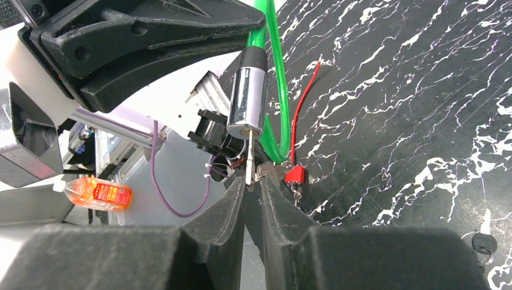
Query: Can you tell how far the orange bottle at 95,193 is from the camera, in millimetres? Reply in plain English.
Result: From the viewpoint of this photo, the orange bottle at 95,193 is 739 mm away.
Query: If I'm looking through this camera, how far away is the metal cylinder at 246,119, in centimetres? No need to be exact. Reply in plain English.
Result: From the lens, the metal cylinder at 246,119 is about 14 cm away.
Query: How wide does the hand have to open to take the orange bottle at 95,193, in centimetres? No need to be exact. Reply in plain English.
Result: The breadth of the orange bottle at 95,193 is about 9 cm.
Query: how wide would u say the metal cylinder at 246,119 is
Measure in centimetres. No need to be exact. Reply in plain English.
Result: From the image, the width of the metal cylinder at 246,119 is estimated at 2 cm.
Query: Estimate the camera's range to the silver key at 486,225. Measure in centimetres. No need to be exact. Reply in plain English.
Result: The silver key at 486,225 sits 32 cm from the camera.
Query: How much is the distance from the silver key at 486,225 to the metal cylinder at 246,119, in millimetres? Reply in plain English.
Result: As the crow flies, the silver key at 486,225 to the metal cylinder at 246,119 is 360 mm.
